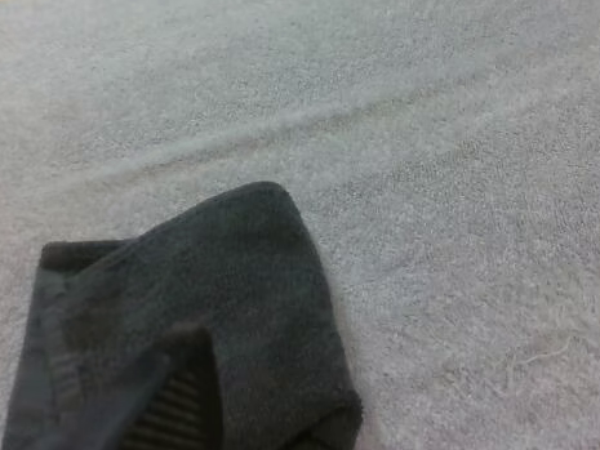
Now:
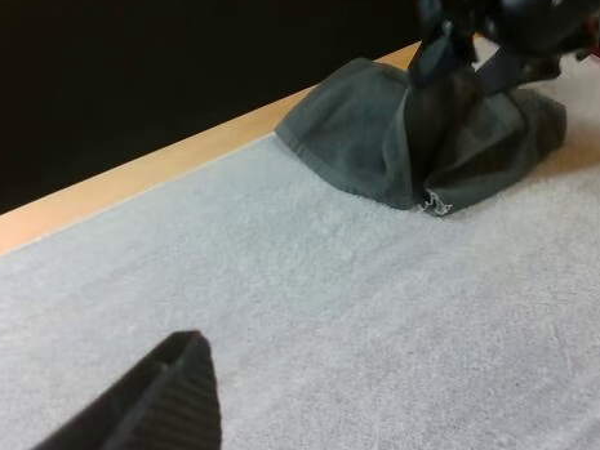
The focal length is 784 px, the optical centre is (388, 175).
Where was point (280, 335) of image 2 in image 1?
[547, 44]
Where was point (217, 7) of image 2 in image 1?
out of view
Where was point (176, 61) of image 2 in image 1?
out of view
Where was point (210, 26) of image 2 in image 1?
out of view
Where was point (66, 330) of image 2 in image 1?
[327, 4]
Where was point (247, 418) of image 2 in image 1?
[497, 114]
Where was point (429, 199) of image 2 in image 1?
out of view
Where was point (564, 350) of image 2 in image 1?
out of view
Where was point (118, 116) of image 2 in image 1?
out of view
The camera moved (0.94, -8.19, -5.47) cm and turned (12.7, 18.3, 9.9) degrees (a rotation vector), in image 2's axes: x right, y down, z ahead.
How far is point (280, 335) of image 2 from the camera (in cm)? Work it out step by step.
Same point in image 1: (547, 44)
Lens distortion: small
With the camera's turn undone = (547, 44) rotated by (-12.7, -18.3, -9.9) degrees = (284, 217)
Shift in y = 217 − 335 = -118 px
Pixels from centre = 217 − 175 = 42 px
Depth = (focal length × move down − pixels from centre × move ahead) ÷ shift = (784 × (-8.19) − 42 × (-5.47)) ÷ (-118) = (-6420.96 − (-229.74)) ÷ (-118) = -6191.22 ÷ (-118) = 52.5 cm
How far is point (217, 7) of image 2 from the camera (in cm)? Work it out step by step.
Same point in image 1: out of view, so can't triangulate
Estimated depth ≈ 87.9 cm
